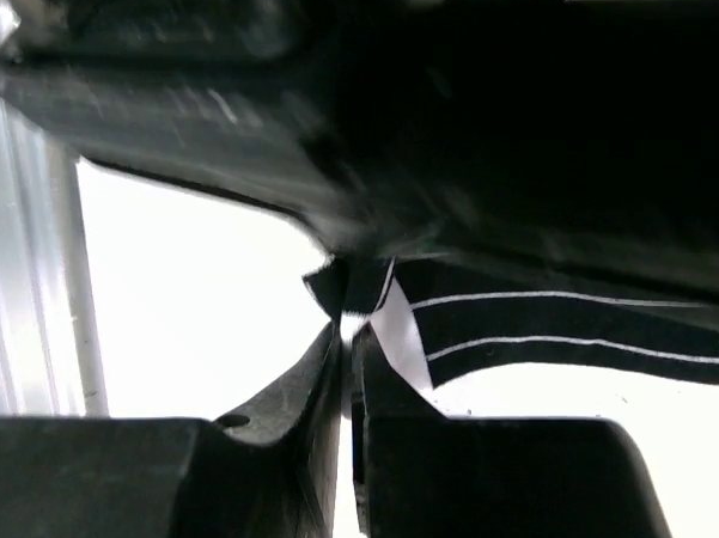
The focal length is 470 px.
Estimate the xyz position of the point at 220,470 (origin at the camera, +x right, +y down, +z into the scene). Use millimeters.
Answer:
(-11, 15, 36)

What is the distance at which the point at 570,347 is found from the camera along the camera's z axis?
0.515 ft

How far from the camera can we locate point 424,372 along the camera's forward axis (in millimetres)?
166

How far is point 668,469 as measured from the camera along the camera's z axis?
6.52 inches

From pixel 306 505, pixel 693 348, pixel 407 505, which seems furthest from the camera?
pixel 693 348

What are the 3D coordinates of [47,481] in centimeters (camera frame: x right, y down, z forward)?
(-2.1, 1.4, 3.2)

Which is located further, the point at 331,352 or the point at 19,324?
the point at 19,324

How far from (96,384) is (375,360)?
18.7 cm

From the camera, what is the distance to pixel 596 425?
0.03 m

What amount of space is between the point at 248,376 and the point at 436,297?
0.10 m

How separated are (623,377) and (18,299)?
0.26 m

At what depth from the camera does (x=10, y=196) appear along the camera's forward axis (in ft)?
0.68

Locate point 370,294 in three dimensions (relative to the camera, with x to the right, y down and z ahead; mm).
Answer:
(3, 7, 129)

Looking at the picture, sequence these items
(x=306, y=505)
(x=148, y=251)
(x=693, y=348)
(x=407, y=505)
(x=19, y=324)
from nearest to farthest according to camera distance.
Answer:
(x=407, y=505) → (x=306, y=505) → (x=693, y=348) → (x=148, y=251) → (x=19, y=324)

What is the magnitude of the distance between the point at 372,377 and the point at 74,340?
0.625 ft

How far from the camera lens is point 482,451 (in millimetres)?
32

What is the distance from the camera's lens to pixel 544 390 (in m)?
0.17

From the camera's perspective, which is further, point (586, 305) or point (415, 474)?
point (586, 305)

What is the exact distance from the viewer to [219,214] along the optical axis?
18.5 cm

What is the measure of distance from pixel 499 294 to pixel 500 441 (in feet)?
0.42

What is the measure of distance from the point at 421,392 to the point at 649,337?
7.9 cm

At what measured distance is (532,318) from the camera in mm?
157

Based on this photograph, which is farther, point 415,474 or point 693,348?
point 693,348
